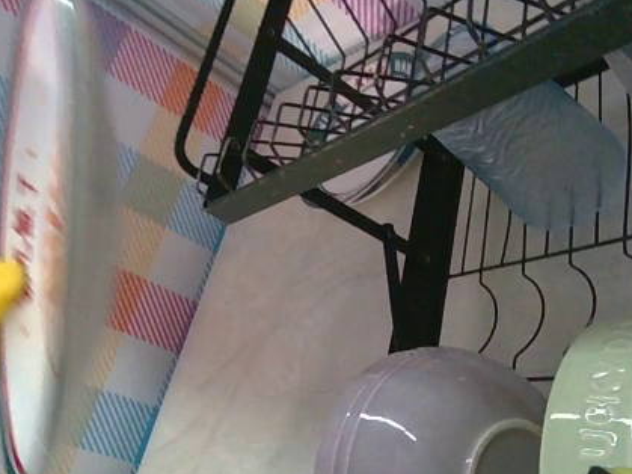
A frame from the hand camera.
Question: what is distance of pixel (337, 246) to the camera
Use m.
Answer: approximately 0.671 m

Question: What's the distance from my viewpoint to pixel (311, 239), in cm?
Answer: approximately 72.2 cm

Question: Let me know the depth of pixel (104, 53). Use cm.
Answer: approximately 88.7 cm

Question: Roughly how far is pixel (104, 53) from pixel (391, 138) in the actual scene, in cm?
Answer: approximately 76.9 cm

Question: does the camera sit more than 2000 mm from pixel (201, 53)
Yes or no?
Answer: no

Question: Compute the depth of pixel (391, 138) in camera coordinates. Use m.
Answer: approximately 0.242 m

